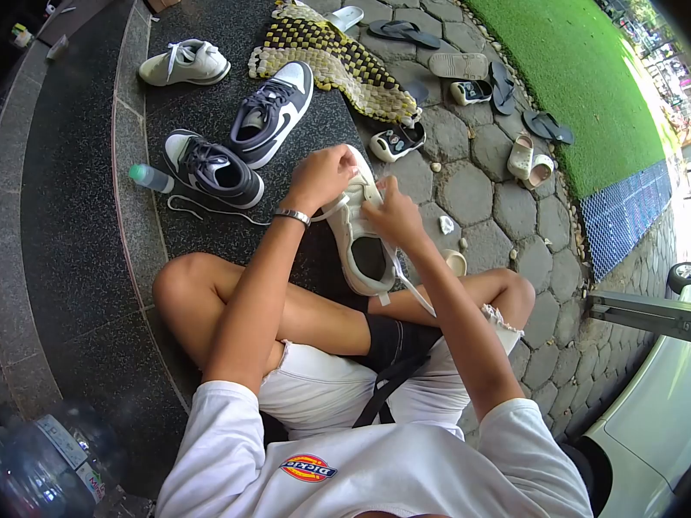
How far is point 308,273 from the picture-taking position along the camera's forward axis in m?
0.535

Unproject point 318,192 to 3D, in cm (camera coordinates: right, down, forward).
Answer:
(-3.7, -9.4, 36.7)

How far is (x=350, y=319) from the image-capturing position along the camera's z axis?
431mm

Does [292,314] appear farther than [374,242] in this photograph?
No

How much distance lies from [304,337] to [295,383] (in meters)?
0.074

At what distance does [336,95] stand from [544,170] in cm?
74.3

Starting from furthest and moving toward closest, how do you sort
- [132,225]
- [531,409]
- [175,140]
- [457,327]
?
[175,140]
[132,225]
[457,327]
[531,409]

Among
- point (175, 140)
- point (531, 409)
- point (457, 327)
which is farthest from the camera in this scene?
point (175, 140)

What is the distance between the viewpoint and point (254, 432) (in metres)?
0.225

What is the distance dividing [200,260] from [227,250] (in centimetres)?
17.5

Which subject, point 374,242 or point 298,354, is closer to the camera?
point 298,354

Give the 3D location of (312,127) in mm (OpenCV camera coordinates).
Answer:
(-71, -289, 532)

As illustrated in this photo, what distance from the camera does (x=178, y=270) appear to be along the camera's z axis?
32.7cm

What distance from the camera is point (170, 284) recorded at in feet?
1.034

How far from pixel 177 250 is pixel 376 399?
1.662ft

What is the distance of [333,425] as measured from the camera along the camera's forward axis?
1.314ft

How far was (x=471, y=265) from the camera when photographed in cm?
73.0

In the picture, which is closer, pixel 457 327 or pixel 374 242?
pixel 457 327

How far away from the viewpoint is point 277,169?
1.729 feet

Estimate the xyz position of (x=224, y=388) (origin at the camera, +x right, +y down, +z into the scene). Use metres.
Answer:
(-0.136, 0.145, 0.252)

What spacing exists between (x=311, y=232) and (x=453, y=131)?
0.555m

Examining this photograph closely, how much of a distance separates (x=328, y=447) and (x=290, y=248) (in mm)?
263

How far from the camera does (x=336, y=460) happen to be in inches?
9.61
